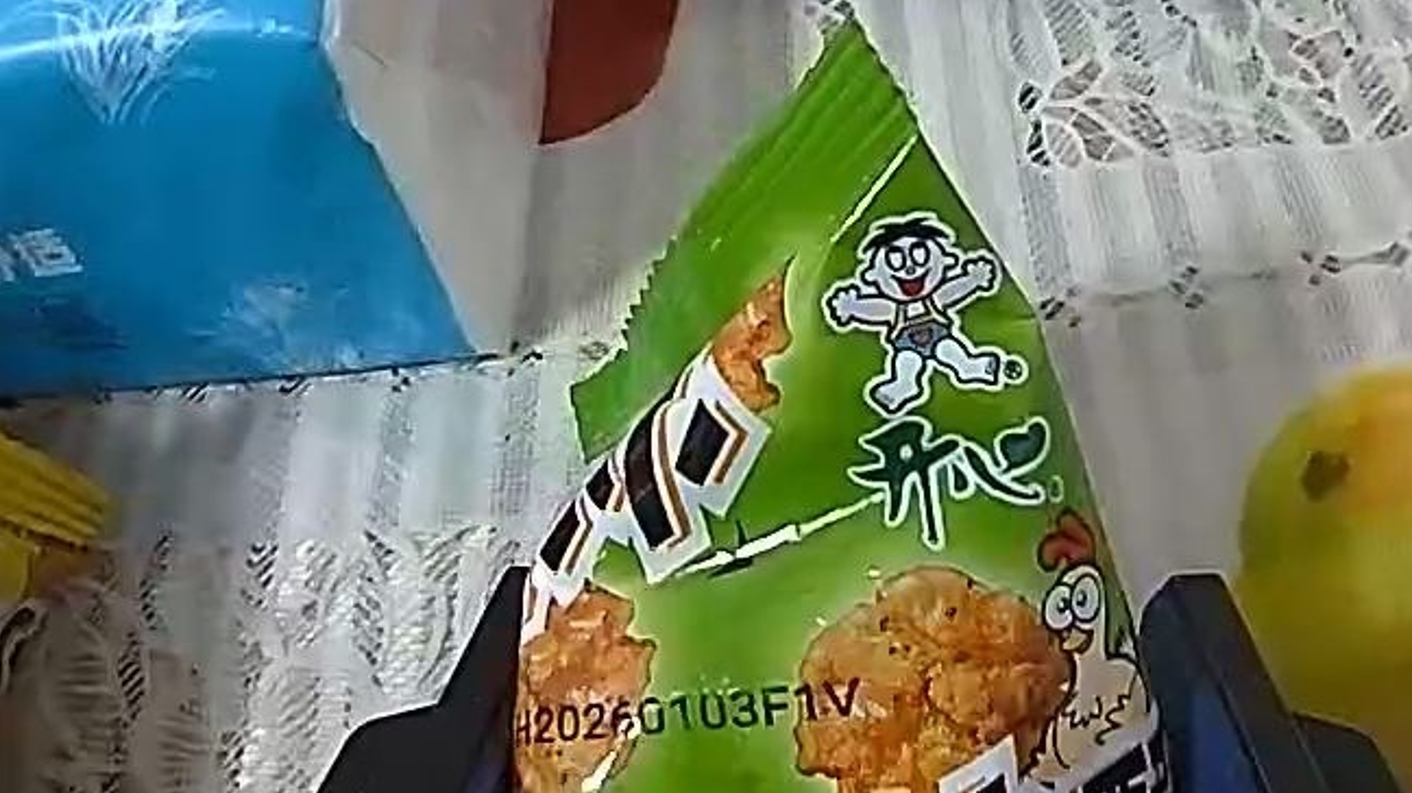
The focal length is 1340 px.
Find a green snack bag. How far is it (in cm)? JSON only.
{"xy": [842, 770], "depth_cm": 8.6}
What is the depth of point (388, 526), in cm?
14.5
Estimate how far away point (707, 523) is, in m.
0.093
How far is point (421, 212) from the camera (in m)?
0.139
